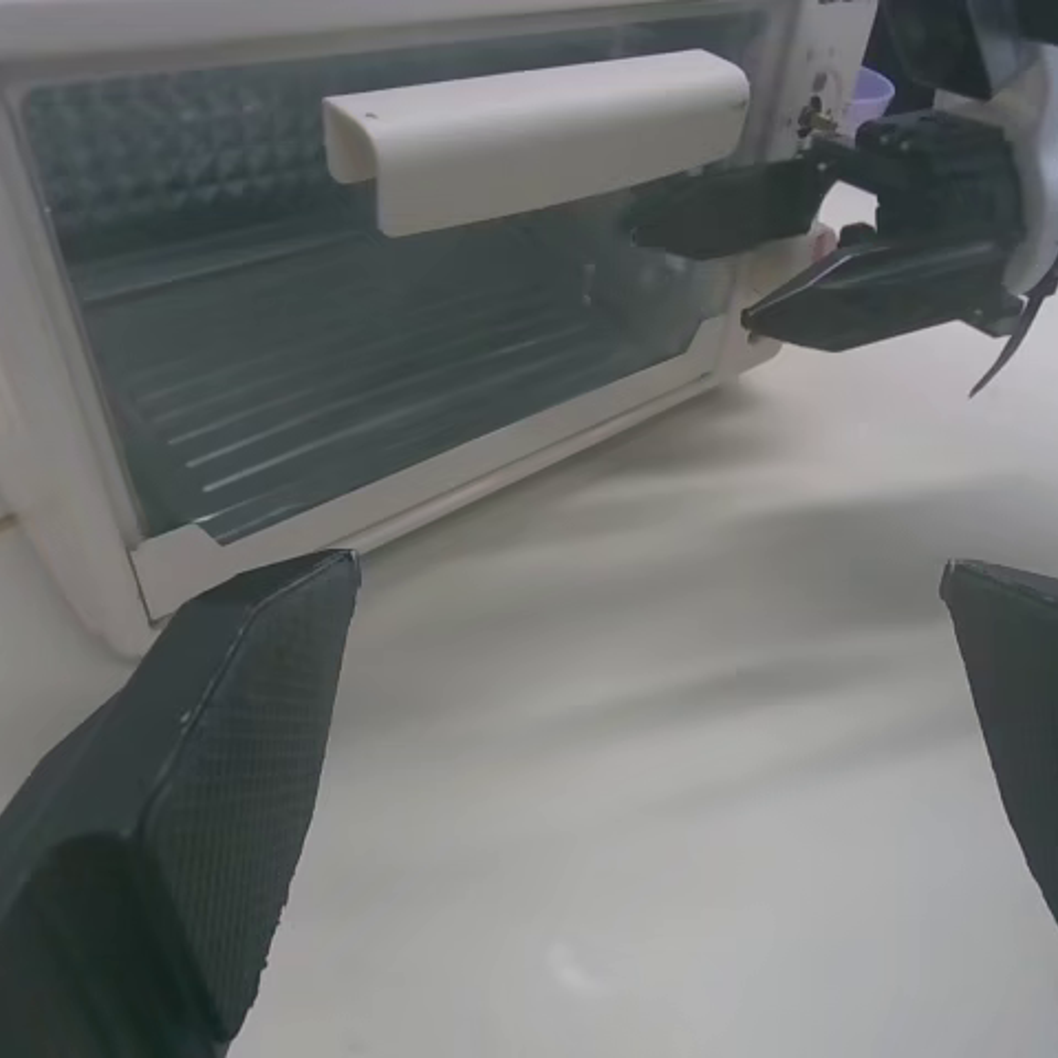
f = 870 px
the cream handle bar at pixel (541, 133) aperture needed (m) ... 0.031
